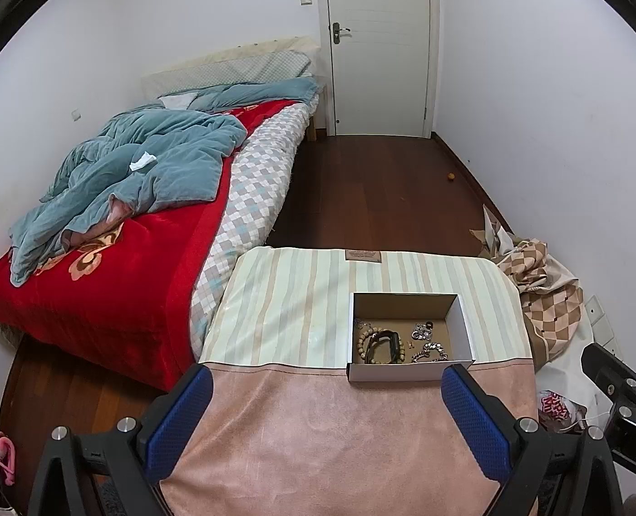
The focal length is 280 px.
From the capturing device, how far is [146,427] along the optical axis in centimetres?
6.3

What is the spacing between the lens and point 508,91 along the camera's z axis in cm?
98.9

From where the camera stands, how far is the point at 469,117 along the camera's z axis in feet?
4.927

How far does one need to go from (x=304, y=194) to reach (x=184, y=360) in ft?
4.264

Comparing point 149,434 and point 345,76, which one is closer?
point 149,434

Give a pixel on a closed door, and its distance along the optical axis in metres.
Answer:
(382, 53), 1.763 metres

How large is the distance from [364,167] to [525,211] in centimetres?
112.3

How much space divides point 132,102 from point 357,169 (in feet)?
7.271

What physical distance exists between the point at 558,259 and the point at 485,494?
3.278ft

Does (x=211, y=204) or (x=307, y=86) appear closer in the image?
(x=211, y=204)

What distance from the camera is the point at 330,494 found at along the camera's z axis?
0.885 ft

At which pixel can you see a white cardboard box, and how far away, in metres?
(460, 326), 0.385 metres

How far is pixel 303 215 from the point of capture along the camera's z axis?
148.3 centimetres

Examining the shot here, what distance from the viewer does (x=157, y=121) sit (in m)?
0.914

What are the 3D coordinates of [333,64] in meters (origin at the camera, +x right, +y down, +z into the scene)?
(0.112, -1.592, 1.869)

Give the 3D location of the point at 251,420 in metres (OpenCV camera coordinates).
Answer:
(-0.100, 0.236, 0.351)

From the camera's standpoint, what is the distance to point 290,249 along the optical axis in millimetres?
610

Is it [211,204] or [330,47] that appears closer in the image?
[211,204]

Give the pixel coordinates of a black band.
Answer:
(380,344)

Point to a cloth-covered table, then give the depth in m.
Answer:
(323, 430), 0.340 m

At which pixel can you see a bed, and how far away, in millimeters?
(110, 257), 571 millimeters

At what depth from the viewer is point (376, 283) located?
52.6 cm

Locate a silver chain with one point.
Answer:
(427, 351)
